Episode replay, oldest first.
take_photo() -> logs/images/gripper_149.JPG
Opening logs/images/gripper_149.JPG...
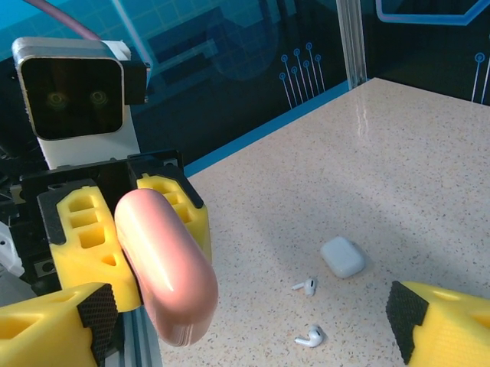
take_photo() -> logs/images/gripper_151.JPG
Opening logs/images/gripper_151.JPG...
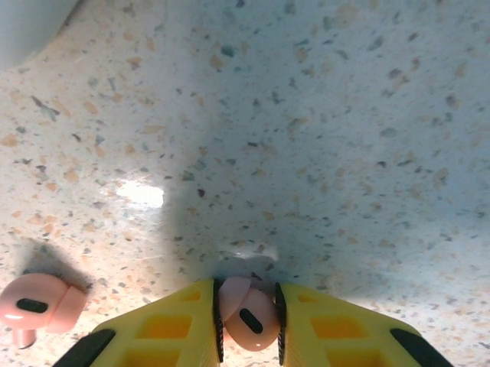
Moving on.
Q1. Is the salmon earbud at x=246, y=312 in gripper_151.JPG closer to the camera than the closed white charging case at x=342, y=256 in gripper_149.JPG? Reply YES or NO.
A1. YES.

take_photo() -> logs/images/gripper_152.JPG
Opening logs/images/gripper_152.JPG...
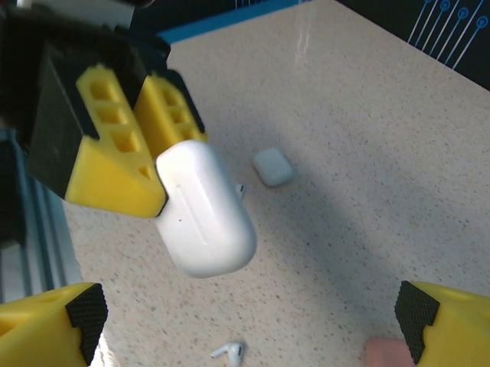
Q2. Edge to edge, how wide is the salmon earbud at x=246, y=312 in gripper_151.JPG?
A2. 0.6 inches.

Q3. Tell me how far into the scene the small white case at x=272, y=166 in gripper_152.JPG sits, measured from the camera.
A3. 16.3 inches.

